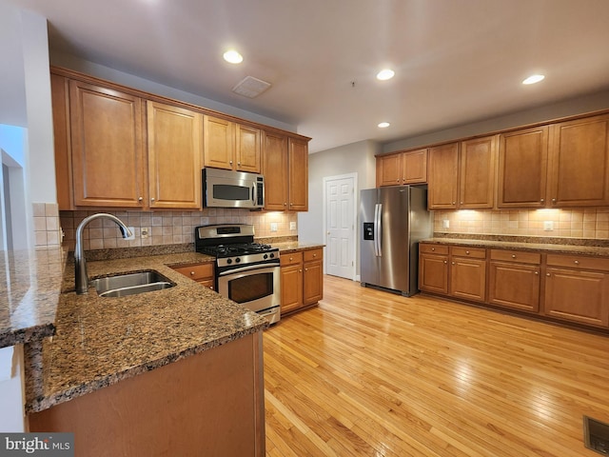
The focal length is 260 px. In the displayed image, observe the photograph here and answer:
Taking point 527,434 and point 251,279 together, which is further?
point 251,279

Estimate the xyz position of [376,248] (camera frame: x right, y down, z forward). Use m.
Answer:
(1.18, 0.32, 4.33)

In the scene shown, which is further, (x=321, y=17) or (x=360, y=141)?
(x=360, y=141)

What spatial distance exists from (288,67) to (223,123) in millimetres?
944

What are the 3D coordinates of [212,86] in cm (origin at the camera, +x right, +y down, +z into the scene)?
(-96, -148, 276)

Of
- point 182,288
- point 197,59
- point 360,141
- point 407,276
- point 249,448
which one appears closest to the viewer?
point 249,448

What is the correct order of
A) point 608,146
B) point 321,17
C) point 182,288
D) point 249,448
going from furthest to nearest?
point 608,146 → point 321,17 → point 182,288 → point 249,448

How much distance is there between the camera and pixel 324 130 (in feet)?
13.9

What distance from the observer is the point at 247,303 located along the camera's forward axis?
280 cm

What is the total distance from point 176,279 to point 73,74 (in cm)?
183

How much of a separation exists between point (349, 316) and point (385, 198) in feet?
6.38

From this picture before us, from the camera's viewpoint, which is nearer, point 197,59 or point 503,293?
point 197,59

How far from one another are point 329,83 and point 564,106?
294cm

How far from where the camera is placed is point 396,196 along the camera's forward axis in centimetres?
406

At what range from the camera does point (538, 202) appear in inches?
127

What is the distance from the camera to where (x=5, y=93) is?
3033 millimetres

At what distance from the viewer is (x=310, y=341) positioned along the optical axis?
2678 millimetres

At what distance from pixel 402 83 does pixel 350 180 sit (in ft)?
7.82

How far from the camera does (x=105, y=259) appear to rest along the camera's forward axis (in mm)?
2441

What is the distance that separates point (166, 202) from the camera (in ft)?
8.35

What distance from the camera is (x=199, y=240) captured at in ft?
9.66

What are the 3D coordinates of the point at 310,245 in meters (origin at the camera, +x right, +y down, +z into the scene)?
(0.08, 0.23, 3.61)

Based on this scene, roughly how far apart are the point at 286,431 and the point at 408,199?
10.8ft
